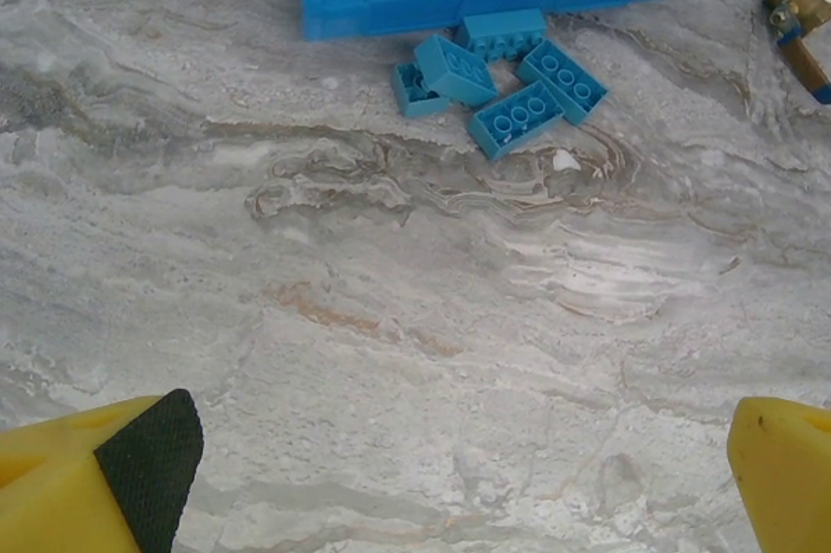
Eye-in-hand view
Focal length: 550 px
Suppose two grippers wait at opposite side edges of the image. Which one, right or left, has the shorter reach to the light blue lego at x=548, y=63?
right

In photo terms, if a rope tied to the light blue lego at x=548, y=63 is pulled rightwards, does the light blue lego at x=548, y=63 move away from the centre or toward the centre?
away from the centre

